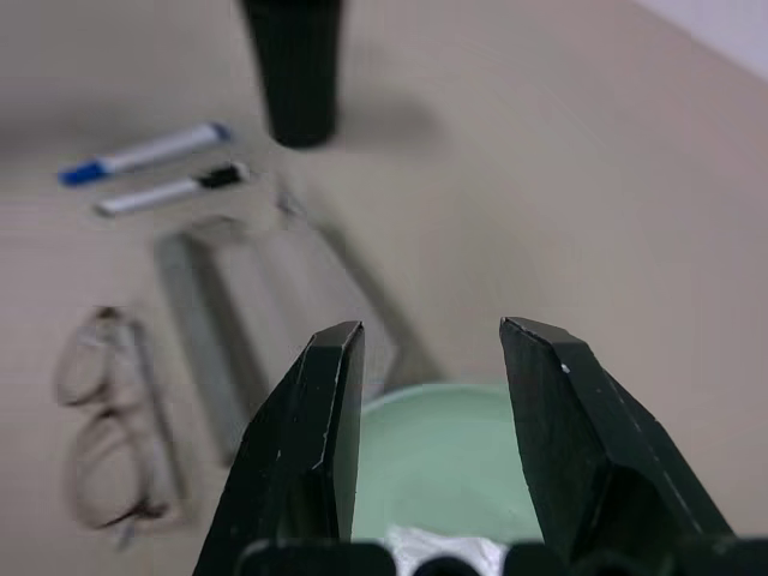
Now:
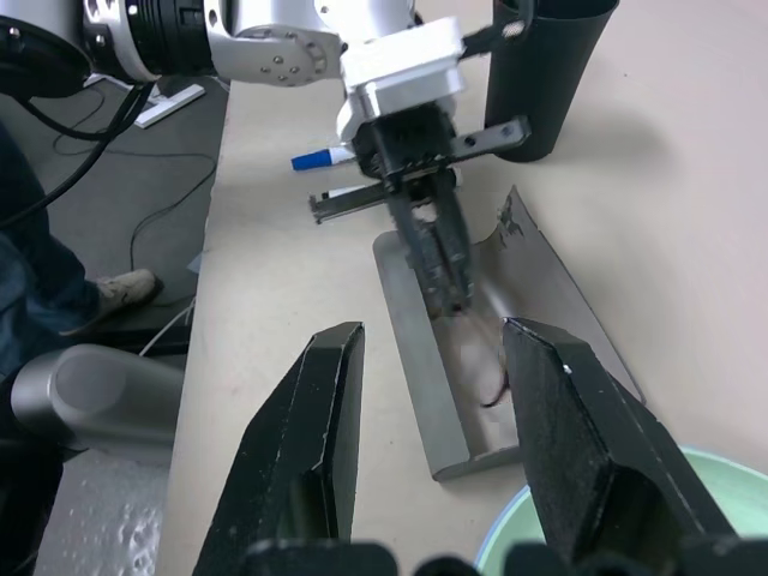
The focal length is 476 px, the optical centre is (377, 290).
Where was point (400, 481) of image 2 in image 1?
hidden
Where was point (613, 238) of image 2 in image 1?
[394, 211]
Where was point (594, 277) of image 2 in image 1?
[379, 250]
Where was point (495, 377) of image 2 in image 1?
hidden
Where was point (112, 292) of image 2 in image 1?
out of view
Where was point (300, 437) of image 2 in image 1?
on the gripper
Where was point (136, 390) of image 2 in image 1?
out of view
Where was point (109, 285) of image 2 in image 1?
out of view
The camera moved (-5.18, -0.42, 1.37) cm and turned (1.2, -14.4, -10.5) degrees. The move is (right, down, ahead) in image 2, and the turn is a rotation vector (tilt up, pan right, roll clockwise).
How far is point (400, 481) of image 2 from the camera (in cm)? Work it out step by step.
In image 1: hidden, so can't triangulate
Depth ≈ 23.3 cm
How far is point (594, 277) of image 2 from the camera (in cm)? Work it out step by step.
In image 1: (379, 250)
Lens distortion: small
Without the rotation = (379, 250) rotated by (-1.2, 14.4, 10.5) degrees = (507, 271)
Shift in x = 507 − 594 = -87 px
Pixels from centre = 507 − 377 = 130 px
Depth = (focal length × move right − pixels from centre × move ahead) ÷ shift = (476 × (-5.18) − 130 × 1.37) ÷ (-87) = (-2465.68 − 178.1) ÷ (-87) = -2643.78 ÷ (-87) = 30.4 cm
